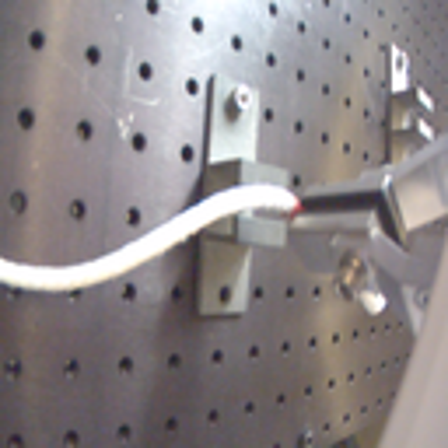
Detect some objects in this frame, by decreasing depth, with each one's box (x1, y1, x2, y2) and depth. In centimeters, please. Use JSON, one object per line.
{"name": "gray metal bracket", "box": [388, 46, 434, 164], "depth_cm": 27.7}
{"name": "gray metal bracket", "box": [196, 77, 287, 315], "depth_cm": 18.0}

